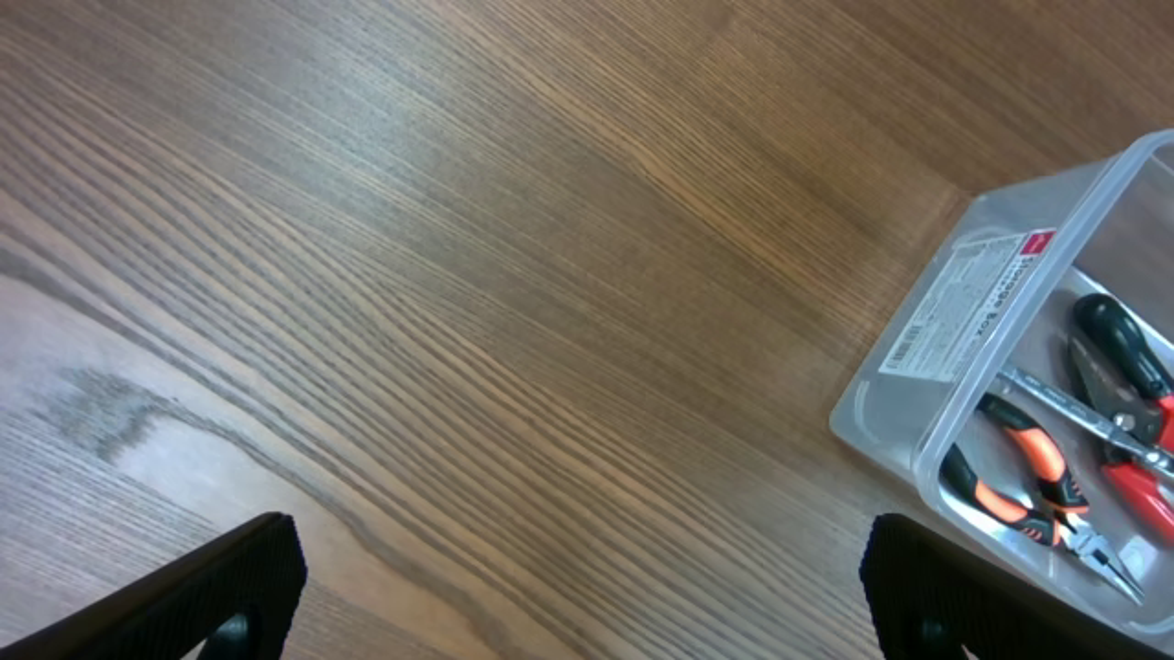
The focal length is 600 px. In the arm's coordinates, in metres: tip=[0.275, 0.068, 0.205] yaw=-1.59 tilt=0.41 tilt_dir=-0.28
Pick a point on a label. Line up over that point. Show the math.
Label: pixel (987, 266)
Spot straight below the gripper: (538, 369)
Gap right in the picture ≈ 0.204 m
Gap up in the picture ≈ 0.054 m
Picture right, in the arm's axes = (cos(yaw), sin(yaw)) = (cos(-1.59), sin(-1.59)) = (-0.019, -1.000)
Picture up, in the arm's axes = (-sin(yaw), cos(yaw)) = (1.000, -0.019)
Move = gap right × picture right + gap up × picture up = 0.204 × (-0.019, -1.000) + 0.054 × (1.000, -0.019) = (0.050, -0.205) m
Target = tip + move = (0.275, 0.068) + (0.050, -0.205) = (0.325, -0.137) m
Distance to move = √(0.050² + (-0.205)²) = 0.211 m
Lined up to begin with (within 0.02 m)? 0.211 ≥ 0.02, so no
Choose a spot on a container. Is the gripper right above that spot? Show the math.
Container: pixel (1061, 237)
Spot straight below the gripper: (538, 369)
Gap right in the picture ≈ 0.202 m
Gap up in the picture ≈ 0.064 m
Picture right, in the arm's axes = (cos(yaw), sin(yaw)) = (cos(-1.59), sin(-1.59)) = (-0.019, -1.000)
Picture up, in the arm's axes = (-sin(yaw), cos(yaw)) = (1.000, -0.019)
Move = gap right × picture right + gap up × picture up = 0.202 × (-0.019, -1.000) + 0.064 × (1.000, -0.019) = (0.060, -0.203) m
Target = tip + move = (0.275, 0.068) + (0.060, -0.203) = (0.335, -0.135) m
Distance to move = √(0.060² + (-0.203)²) = 0.212 m
Lined up (within 0.02 m)? 0.212 ≥ 0.02, so no
